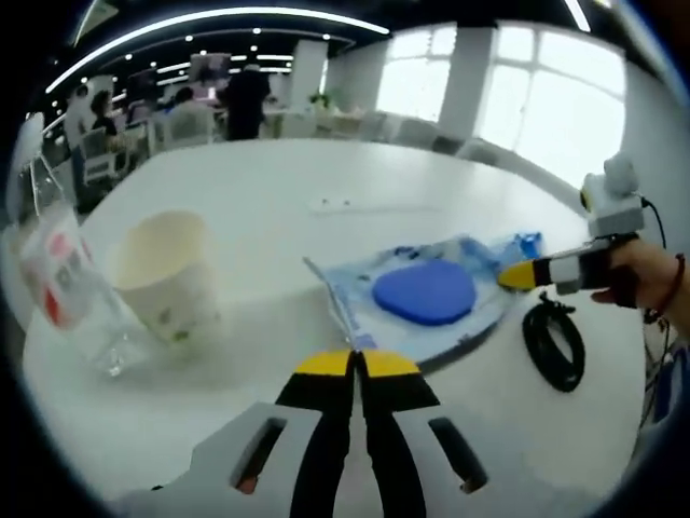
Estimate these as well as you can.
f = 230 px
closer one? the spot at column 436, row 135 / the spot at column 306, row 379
the spot at column 306, row 379

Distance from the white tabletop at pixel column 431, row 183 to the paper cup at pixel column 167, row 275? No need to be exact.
554 millimeters

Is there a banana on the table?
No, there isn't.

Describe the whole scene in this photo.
A white table in an office-like room holds a clear plastic bottle, a paper cup, a blue rounded object on a light blue plastic package, and a coil of black cable. A hand on the right holds another gripper-like device with a yellow tip near the package. People, chairs and bright windows are visible in the background.

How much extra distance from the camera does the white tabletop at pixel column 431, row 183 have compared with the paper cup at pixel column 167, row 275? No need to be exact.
449 millimeters

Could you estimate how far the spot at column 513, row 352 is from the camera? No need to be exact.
157 millimeters

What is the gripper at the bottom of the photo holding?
It doesn't appear to be holding anything; its yellow-tipped jaws are together with nothing visible between them.

